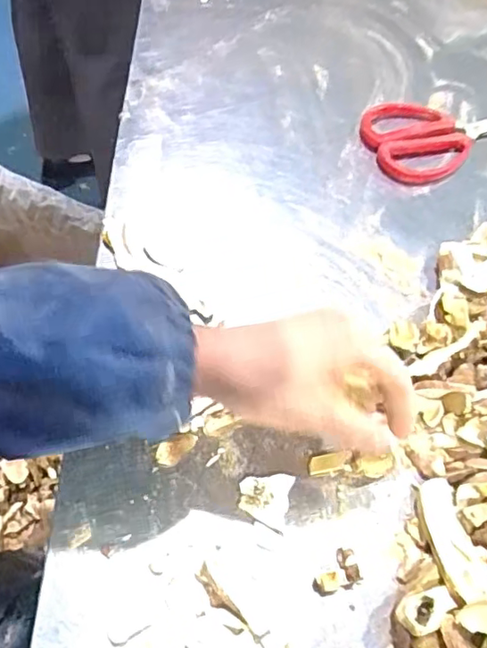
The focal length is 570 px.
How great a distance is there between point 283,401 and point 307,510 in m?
0.091

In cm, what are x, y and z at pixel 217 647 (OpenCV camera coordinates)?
(-1.4, 17.0, 28.7)

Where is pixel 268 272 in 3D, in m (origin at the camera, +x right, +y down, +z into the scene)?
(0.018, -0.038, 0.439)

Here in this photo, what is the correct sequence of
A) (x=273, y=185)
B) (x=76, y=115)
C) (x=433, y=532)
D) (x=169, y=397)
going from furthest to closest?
(x=76, y=115) → (x=273, y=185) → (x=433, y=532) → (x=169, y=397)

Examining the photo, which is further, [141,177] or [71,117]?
[71,117]

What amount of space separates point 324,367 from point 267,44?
42.9 centimetres

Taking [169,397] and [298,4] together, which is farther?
[298,4]

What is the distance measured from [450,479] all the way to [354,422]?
0.089 meters

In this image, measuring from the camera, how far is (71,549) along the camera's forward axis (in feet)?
1.013

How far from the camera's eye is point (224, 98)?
0.546 meters

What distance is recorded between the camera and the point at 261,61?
0.580 meters

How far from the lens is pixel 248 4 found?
0.633 m

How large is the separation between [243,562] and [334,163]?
34.3 centimetres

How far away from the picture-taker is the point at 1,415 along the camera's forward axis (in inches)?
10.92

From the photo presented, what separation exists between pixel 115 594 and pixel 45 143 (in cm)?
131.2

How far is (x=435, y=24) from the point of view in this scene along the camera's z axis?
62.7 cm

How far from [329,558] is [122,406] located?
0.150 metres

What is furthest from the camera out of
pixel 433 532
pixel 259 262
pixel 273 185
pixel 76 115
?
pixel 76 115

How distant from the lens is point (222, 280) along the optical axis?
0.434 meters

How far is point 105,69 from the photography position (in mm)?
1205

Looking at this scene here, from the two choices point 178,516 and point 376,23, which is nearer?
point 178,516

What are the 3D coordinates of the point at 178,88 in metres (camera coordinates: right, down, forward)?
(-0.062, -0.220, 0.552)

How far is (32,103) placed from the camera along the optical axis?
51.68 inches
